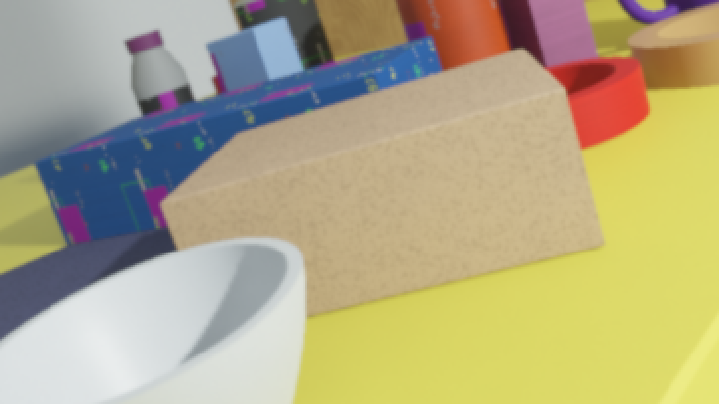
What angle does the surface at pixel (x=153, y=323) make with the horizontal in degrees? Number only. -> 67
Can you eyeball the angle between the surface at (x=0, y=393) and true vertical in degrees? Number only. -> 18
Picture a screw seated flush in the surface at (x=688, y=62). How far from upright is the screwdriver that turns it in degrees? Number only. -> 90
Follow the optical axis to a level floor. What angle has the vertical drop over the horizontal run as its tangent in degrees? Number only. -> 17
